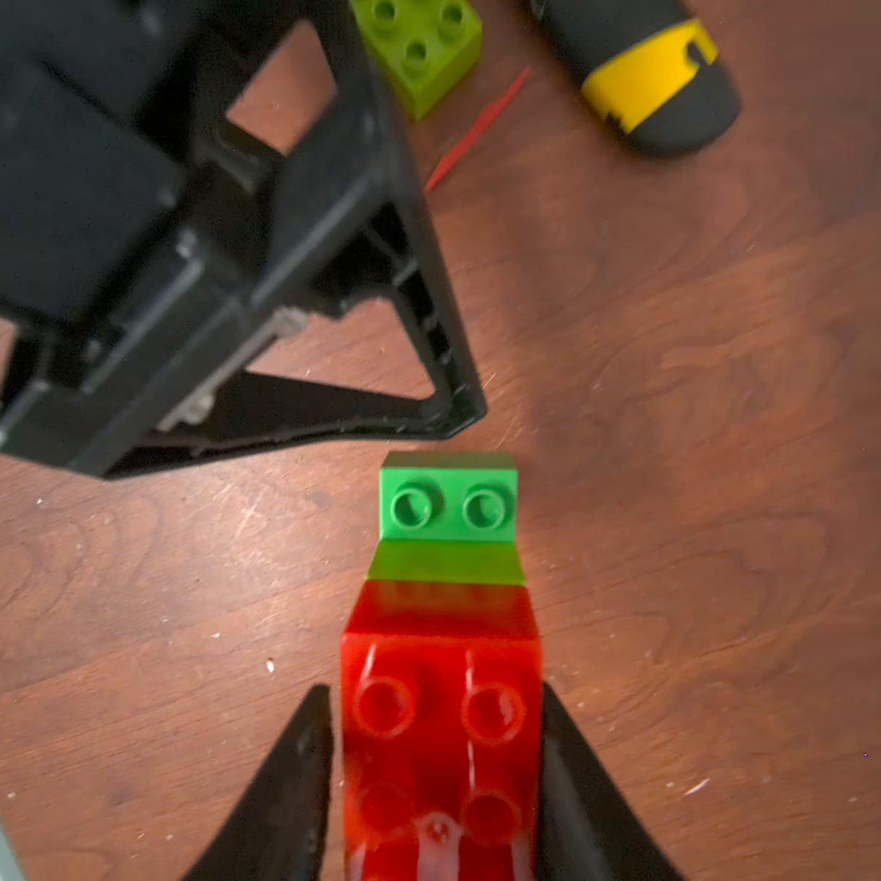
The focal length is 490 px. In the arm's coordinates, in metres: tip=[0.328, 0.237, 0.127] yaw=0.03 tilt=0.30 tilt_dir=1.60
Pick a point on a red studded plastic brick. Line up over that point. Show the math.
Red studded plastic brick: pixel (439, 653)
Spot straight below the gripper: (436, 713)
Gap right in the picture: about 0.001 m
Gap up in the picture: about 0.022 m
Picture right, in the arm's axes = (cos(yaw), sin(yaw)) = (cos(0.03), sin(0.03)) = (1.000, 0.030)
Picture up, in the arm's axes = (-sin(yaw), cos(yaw)) = (-0.030, 1.000)
Move = gap right * picture right + gap up * picture up = 0.001 * (1.000, 0.030) + 0.022 * (-0.030, 1.000) = (0.000, 0.022) m
Target = tip + move = (0.328, 0.237) + (0.000, 0.022) = (0.328, 0.259) m
Distance to move = sqrt(0.000^2 + 0.022^2) = 0.022 m
Lined up before the move (within 0.02 m)? 0.022 >= 0.02, so no
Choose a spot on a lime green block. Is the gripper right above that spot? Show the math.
Lime green block: pixel (420, 34)
Spot straight below the gripper: (436, 713)
Gap right in the picture: about -0.006 m
Gap up in the picture: about 0.164 m
Picture right, in the arm's axes = (cos(yaw), sin(yaw)) = (cos(0.03), sin(0.03)) = (1.000, 0.030)
Picture up, in the arm's axes = (-sin(yaw), cos(yaw)) = (-0.030, 1.000)
Move = gap right * picture right + gap up * picture up = -0.006 * (1.000, 0.030) + 0.164 * (-0.030, 1.000) = (-0.011, 0.164) m
Target = tip + move = (0.328, 0.237) + (-0.011, 0.164) = (0.317, 0.401) m
Distance to move = sqrt((-0.011)^2 + 0.164^2) = 0.164 m
Lined up (within 0.02 m)? 0.164 >= 0.02, so no
